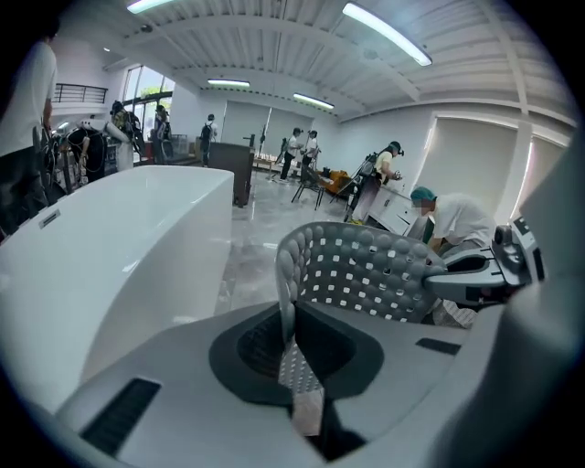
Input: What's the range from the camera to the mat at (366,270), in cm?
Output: approx. 17.3 cm
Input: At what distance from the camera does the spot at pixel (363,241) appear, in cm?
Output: approx. 17.5 cm
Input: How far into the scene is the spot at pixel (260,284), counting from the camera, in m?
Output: approx. 0.828 m
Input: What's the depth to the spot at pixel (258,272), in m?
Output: approx. 0.903 m
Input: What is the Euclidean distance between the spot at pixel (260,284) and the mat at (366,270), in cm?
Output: approx. 76.2 cm
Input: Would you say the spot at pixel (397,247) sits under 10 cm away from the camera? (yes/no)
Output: no
